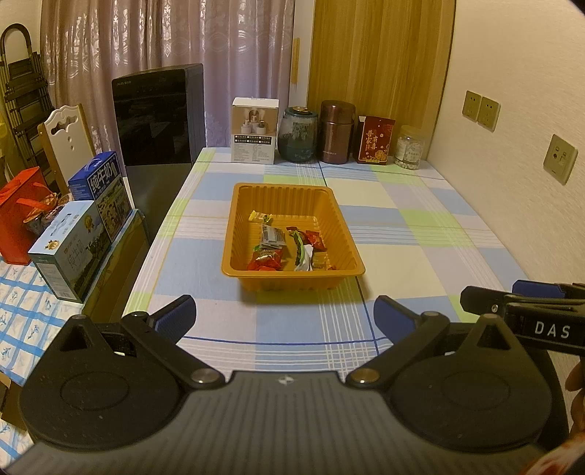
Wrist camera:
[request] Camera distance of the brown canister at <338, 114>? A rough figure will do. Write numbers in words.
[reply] seventy-seven centimetres
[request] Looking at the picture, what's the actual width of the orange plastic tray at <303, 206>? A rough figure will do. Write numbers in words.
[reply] twenty-one centimetres
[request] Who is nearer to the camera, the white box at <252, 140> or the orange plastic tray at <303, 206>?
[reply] the orange plastic tray
